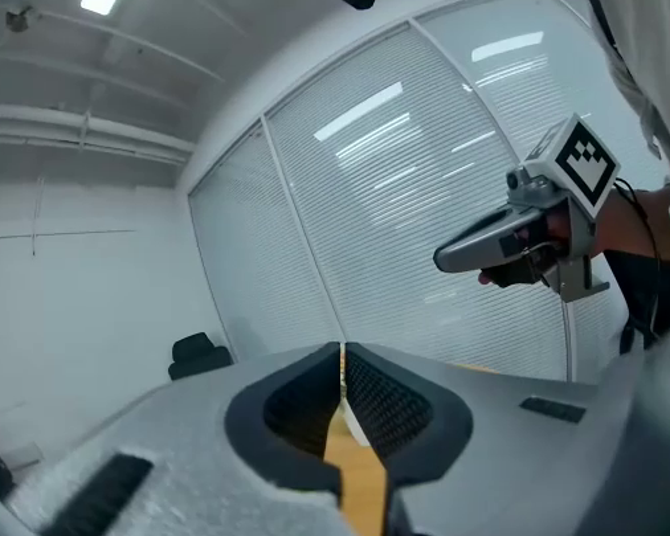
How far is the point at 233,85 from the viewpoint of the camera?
1178mm

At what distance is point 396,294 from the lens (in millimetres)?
939

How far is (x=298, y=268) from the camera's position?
1.14 metres

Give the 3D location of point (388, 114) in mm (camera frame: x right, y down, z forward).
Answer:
(261, -748, 792)

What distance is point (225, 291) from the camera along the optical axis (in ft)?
4.91

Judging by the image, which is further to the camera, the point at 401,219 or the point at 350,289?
the point at 350,289

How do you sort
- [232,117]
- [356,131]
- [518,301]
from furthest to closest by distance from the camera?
[232,117], [356,131], [518,301]

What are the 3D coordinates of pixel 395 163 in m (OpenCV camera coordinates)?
(0.282, -0.486, 0.831)

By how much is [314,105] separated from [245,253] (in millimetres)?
1055

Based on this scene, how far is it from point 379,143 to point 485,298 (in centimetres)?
88.0

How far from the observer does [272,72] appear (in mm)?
1012

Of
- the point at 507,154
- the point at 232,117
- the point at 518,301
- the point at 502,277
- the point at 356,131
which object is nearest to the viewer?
the point at 502,277

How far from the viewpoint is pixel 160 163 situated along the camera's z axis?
1.58 meters

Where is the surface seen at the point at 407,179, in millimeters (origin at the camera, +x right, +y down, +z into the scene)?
(330, -402, 823)

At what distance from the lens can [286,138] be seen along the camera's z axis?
1.05 metres

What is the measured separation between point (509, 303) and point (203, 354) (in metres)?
2.06

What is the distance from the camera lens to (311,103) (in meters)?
0.95

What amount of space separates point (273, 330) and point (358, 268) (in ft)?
2.50

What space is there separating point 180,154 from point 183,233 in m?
0.77

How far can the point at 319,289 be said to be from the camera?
3.592ft

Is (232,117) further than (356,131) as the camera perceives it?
Yes

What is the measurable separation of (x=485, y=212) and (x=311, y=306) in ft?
3.28

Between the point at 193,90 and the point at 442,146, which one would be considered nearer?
the point at 442,146
